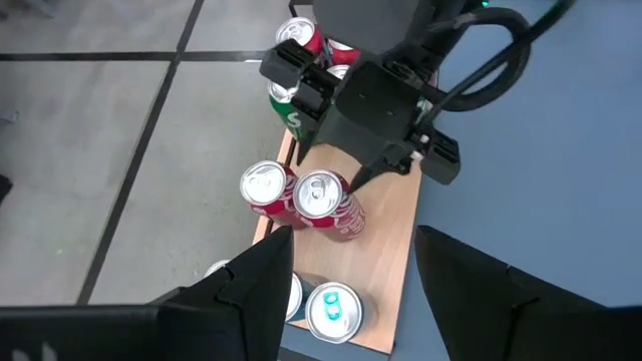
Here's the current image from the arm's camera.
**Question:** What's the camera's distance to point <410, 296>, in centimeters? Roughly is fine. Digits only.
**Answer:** 43

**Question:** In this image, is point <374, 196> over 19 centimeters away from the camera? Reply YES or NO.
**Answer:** YES

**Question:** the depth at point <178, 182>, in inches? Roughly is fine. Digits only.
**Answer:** 65

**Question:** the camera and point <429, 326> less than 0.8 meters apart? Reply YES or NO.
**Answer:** YES

